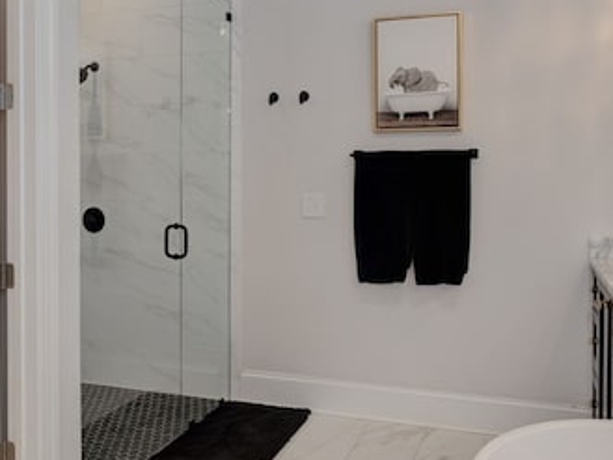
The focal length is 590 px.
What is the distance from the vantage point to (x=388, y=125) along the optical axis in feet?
9.71

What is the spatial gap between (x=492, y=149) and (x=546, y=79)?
0.41m

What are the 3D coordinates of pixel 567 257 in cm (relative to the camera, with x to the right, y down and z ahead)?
(123, 13, 277)

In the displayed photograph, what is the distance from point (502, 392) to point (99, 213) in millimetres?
2060

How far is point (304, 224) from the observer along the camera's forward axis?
3183 millimetres

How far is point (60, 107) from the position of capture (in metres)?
1.95

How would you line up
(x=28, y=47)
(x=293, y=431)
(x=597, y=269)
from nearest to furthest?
(x=28, y=47) → (x=597, y=269) → (x=293, y=431)

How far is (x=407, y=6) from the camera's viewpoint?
9.49ft

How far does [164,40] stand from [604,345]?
7.71 feet

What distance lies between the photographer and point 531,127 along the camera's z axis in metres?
2.76

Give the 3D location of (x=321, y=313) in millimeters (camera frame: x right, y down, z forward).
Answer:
(83, 436, 3195)

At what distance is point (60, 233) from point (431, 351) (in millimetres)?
1869

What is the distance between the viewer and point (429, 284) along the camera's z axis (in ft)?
9.65

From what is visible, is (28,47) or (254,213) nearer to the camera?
(28,47)

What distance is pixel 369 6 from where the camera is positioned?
2.95m

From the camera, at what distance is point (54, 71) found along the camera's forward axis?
6.25ft

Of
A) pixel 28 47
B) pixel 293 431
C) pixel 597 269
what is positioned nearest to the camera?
pixel 28 47

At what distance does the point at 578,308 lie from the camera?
9.11 feet

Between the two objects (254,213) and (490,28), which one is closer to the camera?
(490,28)

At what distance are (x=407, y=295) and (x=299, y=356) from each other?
0.68m

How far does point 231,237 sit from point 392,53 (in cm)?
131

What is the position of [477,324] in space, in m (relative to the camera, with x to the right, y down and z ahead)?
(0.84, 0.46, 2.93)
